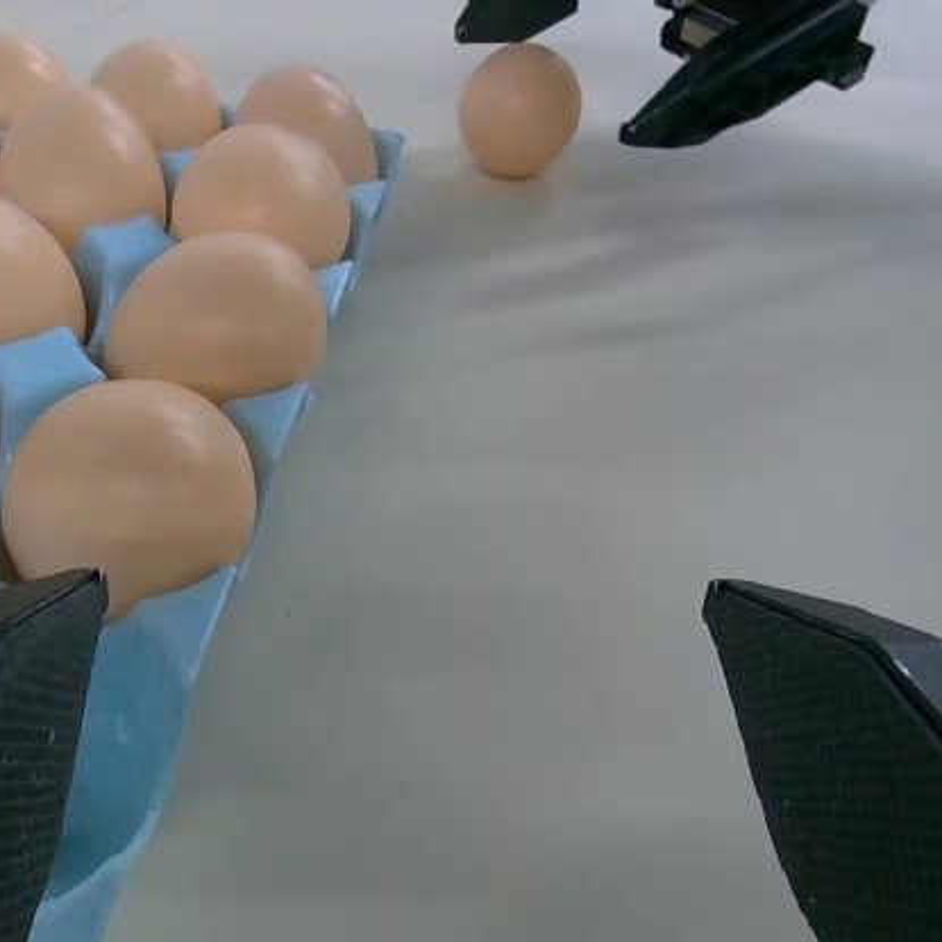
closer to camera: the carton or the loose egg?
The closer one is the carton.

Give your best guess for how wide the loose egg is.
Looks like 3.8 cm.

